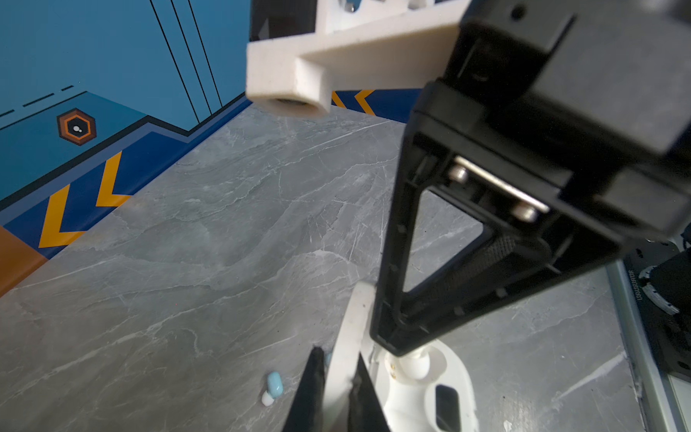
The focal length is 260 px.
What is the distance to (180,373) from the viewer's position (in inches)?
10.55

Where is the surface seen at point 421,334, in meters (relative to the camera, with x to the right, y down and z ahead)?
(0.028, 0.042, 0.099)

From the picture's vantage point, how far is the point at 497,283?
86 millimetres

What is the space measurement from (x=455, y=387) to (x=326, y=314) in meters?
0.227

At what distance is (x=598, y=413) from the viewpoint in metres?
0.269

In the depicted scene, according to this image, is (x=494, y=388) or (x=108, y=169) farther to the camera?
(x=108, y=169)

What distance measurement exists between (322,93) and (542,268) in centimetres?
9.0

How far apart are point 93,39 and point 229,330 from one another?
41.3cm

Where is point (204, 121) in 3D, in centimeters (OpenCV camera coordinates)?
(-30.7, -19.2, 55.2)

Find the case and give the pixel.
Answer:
(411,404)

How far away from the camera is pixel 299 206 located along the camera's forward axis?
16.63 inches

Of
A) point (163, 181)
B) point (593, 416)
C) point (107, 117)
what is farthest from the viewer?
point (163, 181)

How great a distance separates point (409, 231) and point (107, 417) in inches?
13.46

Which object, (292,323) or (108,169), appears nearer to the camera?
(292,323)

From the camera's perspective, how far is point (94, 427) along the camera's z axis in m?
0.236

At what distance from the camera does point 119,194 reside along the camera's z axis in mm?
429

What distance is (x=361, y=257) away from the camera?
0.367 metres

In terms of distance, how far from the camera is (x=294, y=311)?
315 millimetres
